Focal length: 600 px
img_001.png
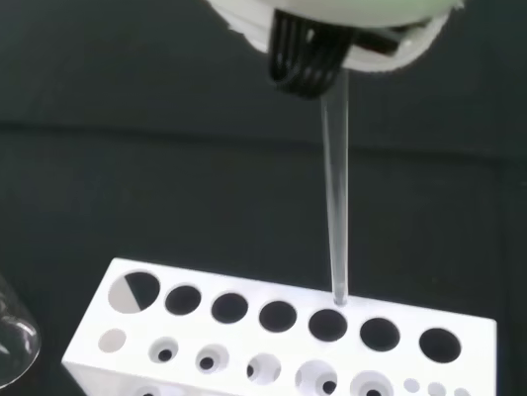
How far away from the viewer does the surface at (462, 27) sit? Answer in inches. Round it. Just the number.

26

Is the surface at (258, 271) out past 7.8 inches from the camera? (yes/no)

yes

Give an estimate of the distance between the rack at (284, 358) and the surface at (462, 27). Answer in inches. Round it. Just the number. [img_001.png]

19

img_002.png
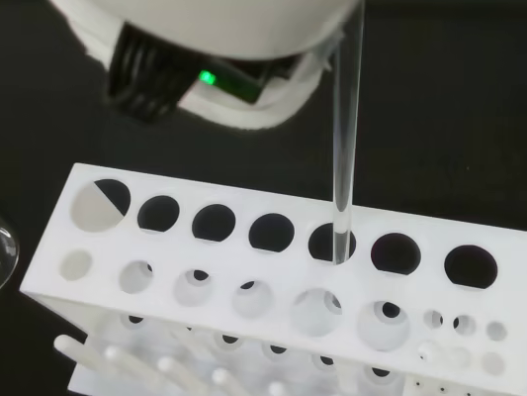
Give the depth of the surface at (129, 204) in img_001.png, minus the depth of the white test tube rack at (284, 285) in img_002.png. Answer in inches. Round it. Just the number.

10

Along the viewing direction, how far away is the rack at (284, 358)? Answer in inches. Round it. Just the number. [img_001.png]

13

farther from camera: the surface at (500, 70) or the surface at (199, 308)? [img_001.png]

surface at (500, 70)

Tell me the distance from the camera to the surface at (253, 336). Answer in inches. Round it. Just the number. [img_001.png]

13

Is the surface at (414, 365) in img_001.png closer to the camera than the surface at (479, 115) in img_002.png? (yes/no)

yes

